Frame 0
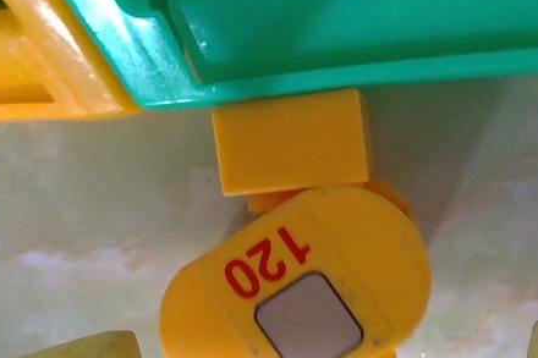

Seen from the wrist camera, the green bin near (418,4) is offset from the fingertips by 0.015 metres right.
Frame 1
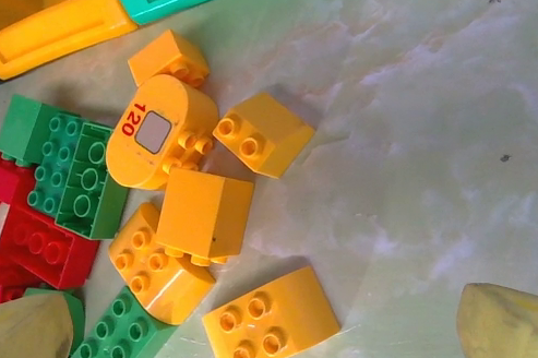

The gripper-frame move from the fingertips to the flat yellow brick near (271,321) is 0.005 metres right, 0.078 metres down and 0.068 metres forward.
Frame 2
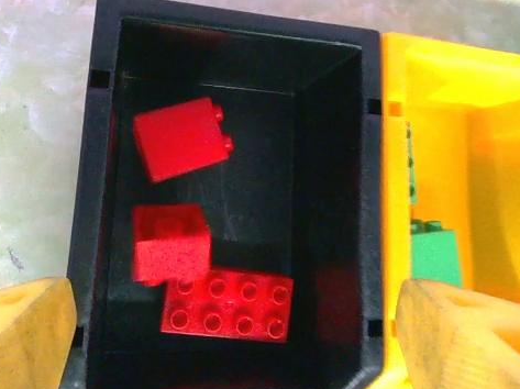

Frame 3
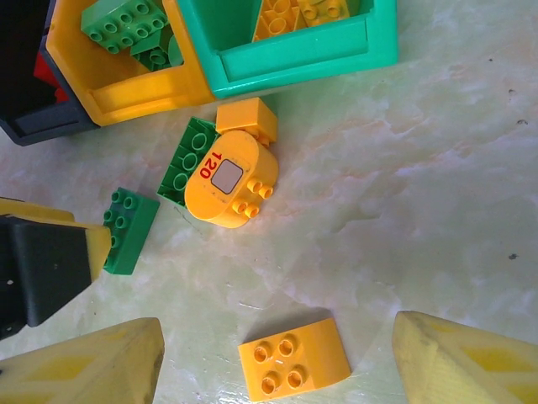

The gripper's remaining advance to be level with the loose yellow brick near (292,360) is 0.055 metres.
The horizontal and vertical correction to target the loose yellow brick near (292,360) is 0.010 metres right and 0.079 metres down.
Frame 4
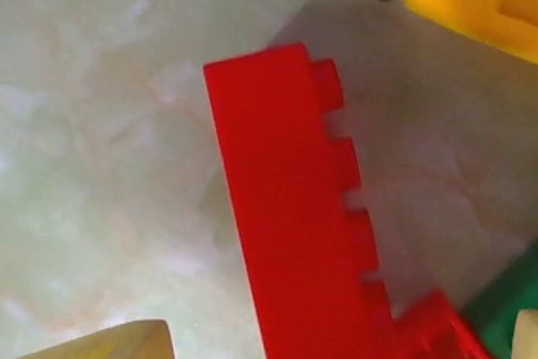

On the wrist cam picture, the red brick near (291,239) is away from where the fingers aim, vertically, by 0.005 metres up.
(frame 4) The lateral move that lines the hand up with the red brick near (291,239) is 0.009 metres left.
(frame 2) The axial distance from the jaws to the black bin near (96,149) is 0.064 metres.
